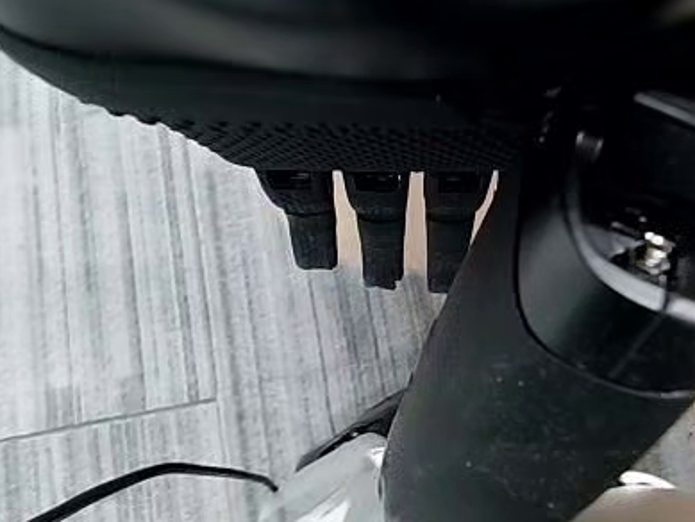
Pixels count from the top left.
the surface at (45, 412) distance to camera (centimetres):
62
the surface at (594, 342) depth (centimetres):
6
depth at the surface at (401, 474) (centimetres):
10
which nearer the surface at (474, 381) vs the surface at (279, 270):
surface at (474, 381)
